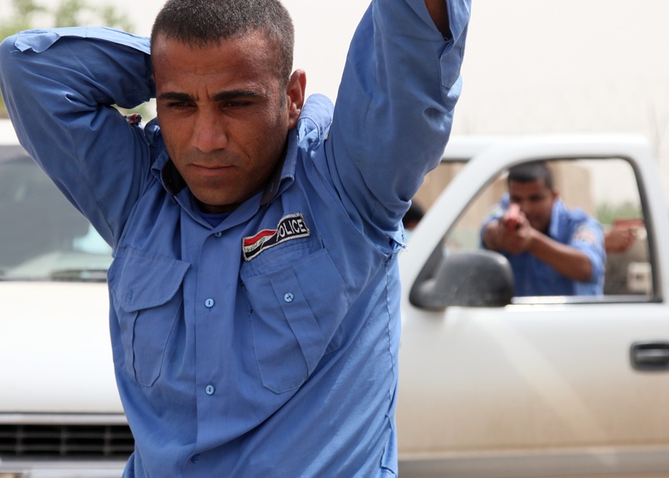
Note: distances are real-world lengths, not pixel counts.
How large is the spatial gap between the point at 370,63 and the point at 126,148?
73 centimetres

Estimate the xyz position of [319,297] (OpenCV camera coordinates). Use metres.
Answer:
(-0.02, 0.09, 3.34)

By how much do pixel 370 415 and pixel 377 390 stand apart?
0.23 ft

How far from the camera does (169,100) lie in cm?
354

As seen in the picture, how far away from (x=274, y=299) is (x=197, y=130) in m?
0.32

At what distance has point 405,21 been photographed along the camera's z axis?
3.03 m

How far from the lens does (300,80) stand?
12.5 ft

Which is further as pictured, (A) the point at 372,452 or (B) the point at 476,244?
(B) the point at 476,244

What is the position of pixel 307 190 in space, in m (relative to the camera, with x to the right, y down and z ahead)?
(-0.05, -0.08, 3.49)

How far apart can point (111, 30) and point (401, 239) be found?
932mm

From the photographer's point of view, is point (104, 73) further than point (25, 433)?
No

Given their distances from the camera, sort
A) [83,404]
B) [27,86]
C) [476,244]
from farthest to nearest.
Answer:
[476,244] → [83,404] → [27,86]

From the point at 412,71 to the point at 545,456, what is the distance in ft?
15.1

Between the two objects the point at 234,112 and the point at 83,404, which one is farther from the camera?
the point at 83,404

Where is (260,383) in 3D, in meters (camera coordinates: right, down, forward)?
(-0.12, 0.23, 3.29)

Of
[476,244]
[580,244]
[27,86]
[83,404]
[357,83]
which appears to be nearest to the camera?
[357,83]

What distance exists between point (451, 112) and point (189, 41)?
1.66 ft

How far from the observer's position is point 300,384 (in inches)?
131

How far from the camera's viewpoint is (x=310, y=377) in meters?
3.39

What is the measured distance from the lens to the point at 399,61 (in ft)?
10.0

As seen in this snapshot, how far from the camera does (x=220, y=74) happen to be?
3.42 metres

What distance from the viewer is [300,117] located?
12.6 feet

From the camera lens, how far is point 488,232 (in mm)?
9026
